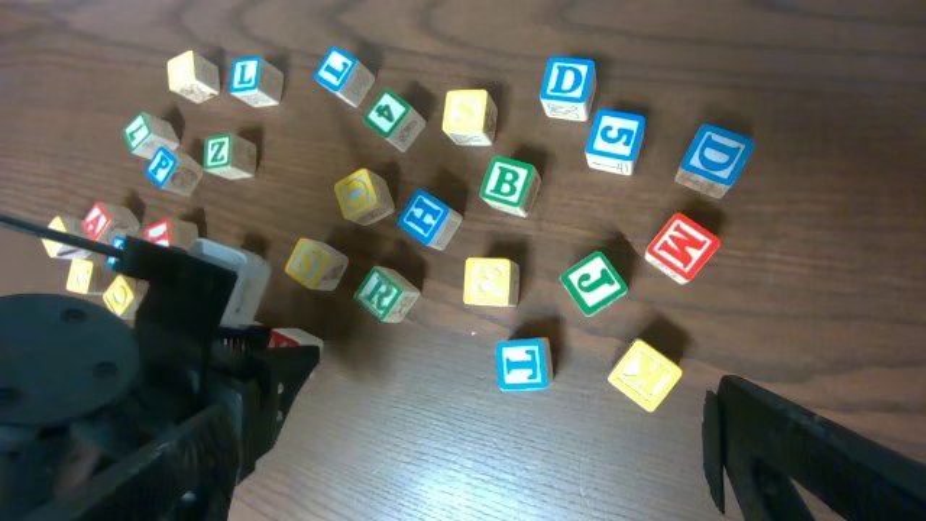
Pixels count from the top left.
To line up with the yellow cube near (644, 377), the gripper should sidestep right.
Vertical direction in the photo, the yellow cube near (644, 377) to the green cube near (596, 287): up.
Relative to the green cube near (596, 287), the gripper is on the left.
